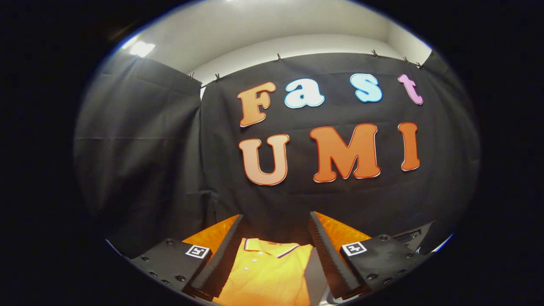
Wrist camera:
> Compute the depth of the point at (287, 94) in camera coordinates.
Around 79.5 cm.
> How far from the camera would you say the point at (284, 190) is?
Depth: 75.9 cm.
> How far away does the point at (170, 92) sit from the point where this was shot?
Somewhere near 61.4 cm.
